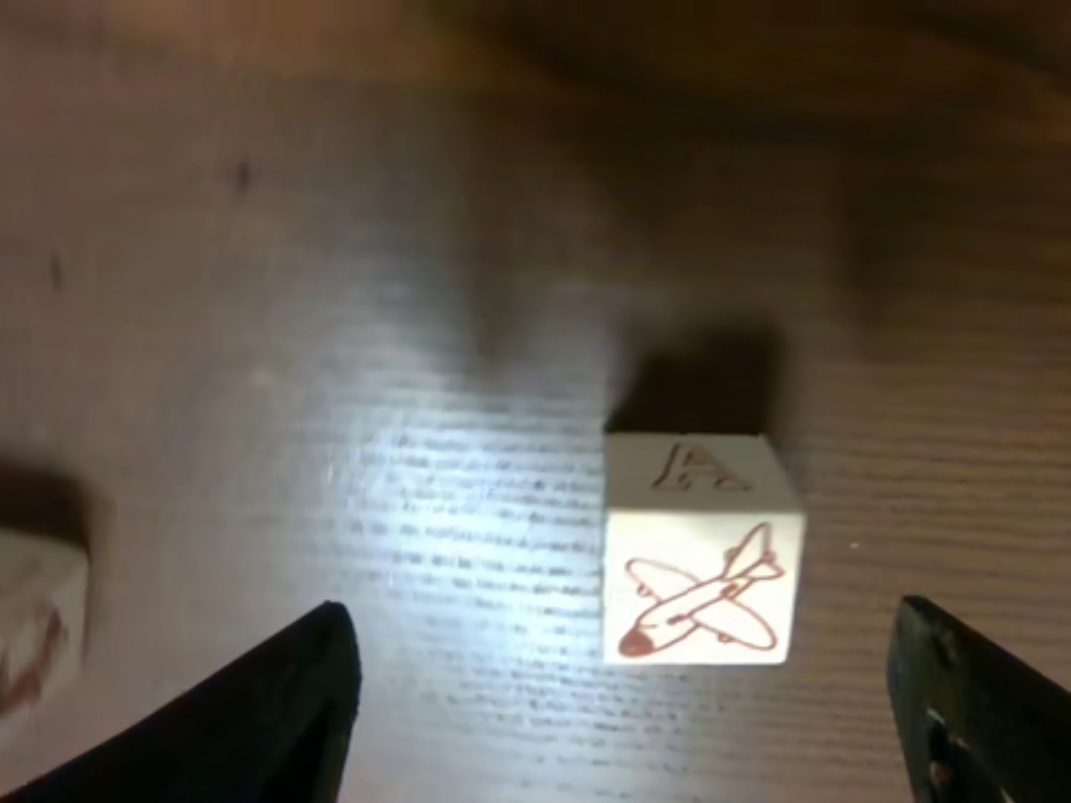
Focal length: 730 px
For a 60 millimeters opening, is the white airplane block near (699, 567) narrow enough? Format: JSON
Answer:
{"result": true}
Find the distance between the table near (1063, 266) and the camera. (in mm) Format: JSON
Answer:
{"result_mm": 127}
